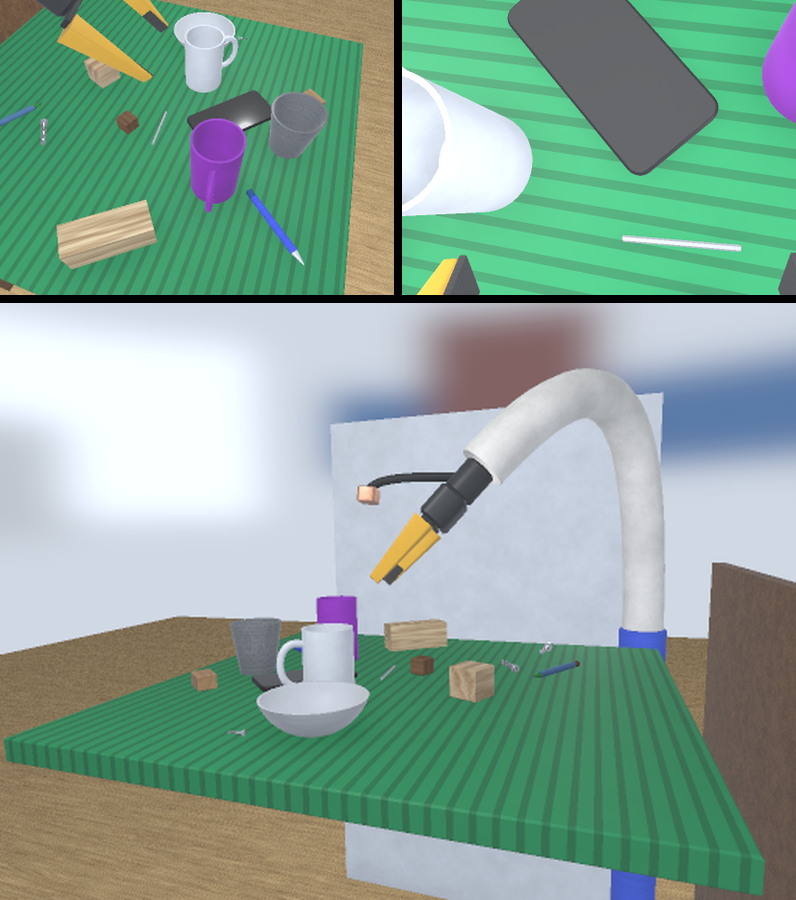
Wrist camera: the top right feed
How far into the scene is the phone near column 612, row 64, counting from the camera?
277 mm
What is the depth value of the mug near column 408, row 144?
266 mm
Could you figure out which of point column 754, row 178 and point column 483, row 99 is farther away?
Point column 483, row 99
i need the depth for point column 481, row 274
285 mm
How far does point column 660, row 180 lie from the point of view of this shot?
268 mm
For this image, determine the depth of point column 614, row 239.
269 mm
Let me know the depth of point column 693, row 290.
254 mm
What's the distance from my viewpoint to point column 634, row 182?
271 mm
